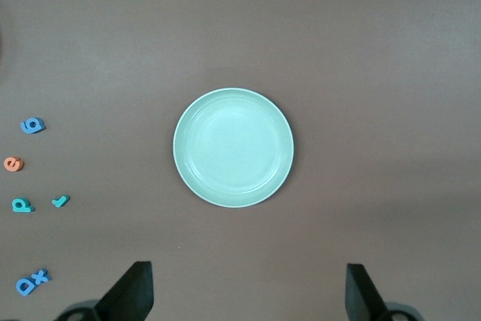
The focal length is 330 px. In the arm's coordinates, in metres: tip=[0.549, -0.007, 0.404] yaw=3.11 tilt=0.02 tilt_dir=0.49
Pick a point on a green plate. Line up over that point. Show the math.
Green plate: pixel (233, 136)
Spot straight below the gripper: (270, 156)
Offset right in the picture ≈ -0.063 m
Offset up in the picture ≈ 0.034 m
Picture right, in the arm's axes = (cos(yaw), sin(yaw)) = (cos(3.11), sin(3.11)) = (-1.000, 0.032)
Picture up, in the arm's axes = (-sin(yaw), cos(yaw)) = (-0.032, -1.000)
Move = offset right × picture right + offset up × picture up = -0.063 × (-1.000, 0.032) + 0.034 × (-0.032, -1.000) = (0.062, -0.036) m
New position = tip + move = (0.549, -0.007) + (0.062, -0.036) = (0.611, -0.043) m
Length of the move = √(0.062² + (-0.036)²) = 0.072 m
Lined up to begin with (within 0.02 m)? 0.072 ≥ 0.02, so no
